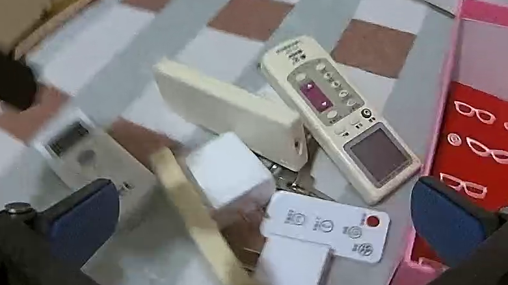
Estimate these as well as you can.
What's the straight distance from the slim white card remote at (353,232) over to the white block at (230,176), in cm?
about 9.3 cm
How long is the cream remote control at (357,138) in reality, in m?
about 0.141 m
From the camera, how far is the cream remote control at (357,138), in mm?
about 344 mm
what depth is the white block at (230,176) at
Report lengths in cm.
about 32.8 cm
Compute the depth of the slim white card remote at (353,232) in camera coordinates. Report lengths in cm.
about 31.4 cm
